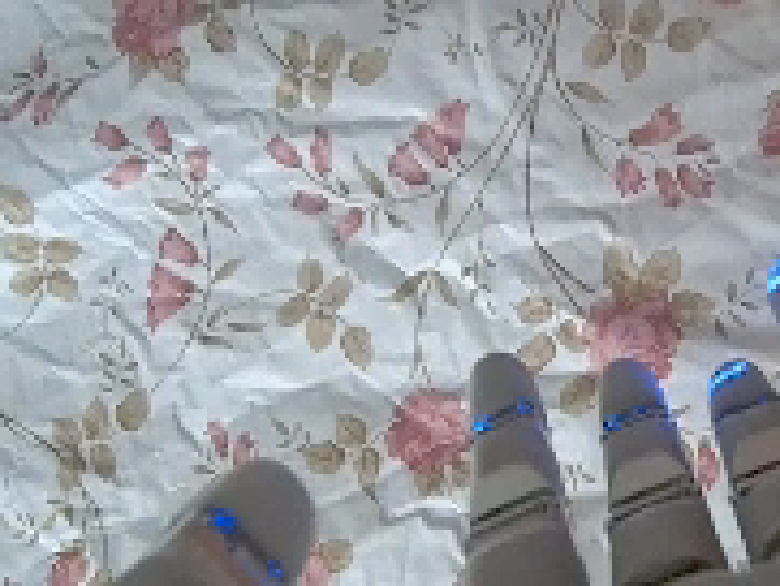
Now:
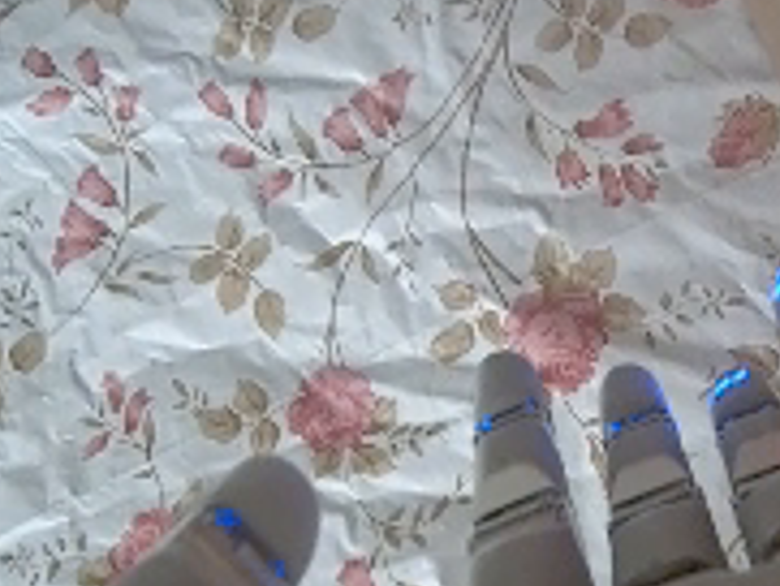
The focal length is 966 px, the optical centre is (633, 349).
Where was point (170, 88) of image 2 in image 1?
[238, 145]
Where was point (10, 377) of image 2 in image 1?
[120, 436]
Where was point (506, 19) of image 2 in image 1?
[552, 39]
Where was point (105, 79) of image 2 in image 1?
[175, 144]
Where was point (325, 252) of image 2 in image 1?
[403, 283]
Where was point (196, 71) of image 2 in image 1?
[261, 126]
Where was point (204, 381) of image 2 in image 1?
[304, 419]
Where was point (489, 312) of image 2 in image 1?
[566, 322]
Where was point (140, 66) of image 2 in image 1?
[207, 128]
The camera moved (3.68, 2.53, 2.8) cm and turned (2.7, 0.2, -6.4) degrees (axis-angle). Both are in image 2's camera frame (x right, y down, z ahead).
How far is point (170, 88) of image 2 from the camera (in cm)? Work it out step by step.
In image 1: (238, 145)
Lens distortion: small, but non-square pixels can throw off triangulation
Depth by eye ≈ 52.9 cm
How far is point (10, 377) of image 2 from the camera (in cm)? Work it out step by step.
In image 1: (120, 436)
Lens distortion: small
Without the rotation = (120, 436) rotated by (-2.7, -0.2, 6.4) degrees = (105, 424)
Disparity in x = 105 - 10 = 95 px
Pixels from centre = 105 - 633 = -528 px
Depth = (focal length * move right - pixels from centre * move ahead) / disparity = (966 * 3.68 - (-528) * 2.8) / 95 = (3554.88 - (-1478.4)) / 95 = 5033.28 / 95 = 53.0 cm
